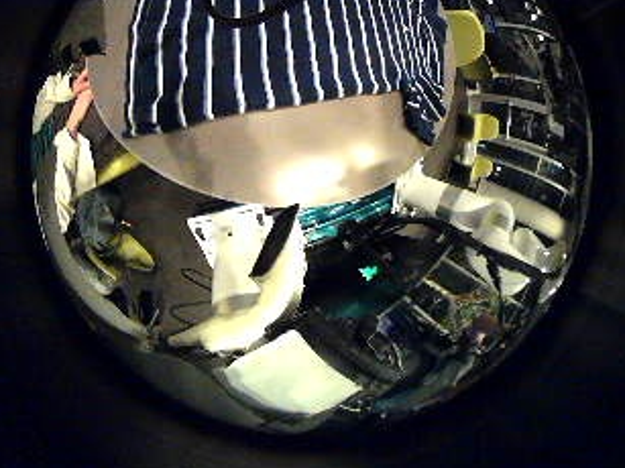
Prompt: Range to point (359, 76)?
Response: 114 mm.

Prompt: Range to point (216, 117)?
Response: 96 mm.

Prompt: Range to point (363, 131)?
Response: 174 mm.

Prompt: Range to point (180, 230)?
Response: 932 mm.

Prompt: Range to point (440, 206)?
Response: 306 mm.

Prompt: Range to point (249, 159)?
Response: 143 mm.

